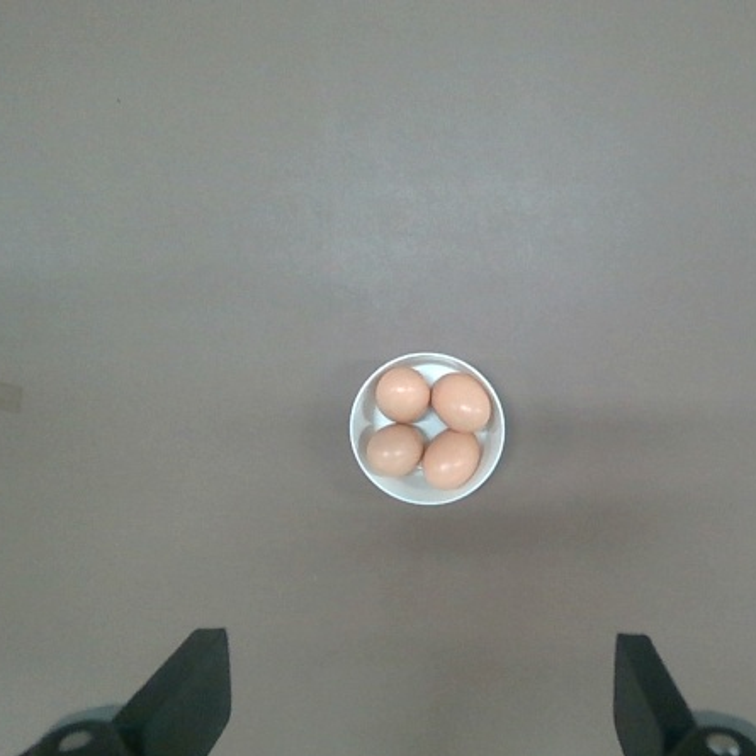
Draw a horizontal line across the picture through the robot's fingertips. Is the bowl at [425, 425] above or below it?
Above.
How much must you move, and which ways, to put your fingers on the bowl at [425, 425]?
Left: 2.3 cm, up: 0.5 cm, forward: 36.8 cm.
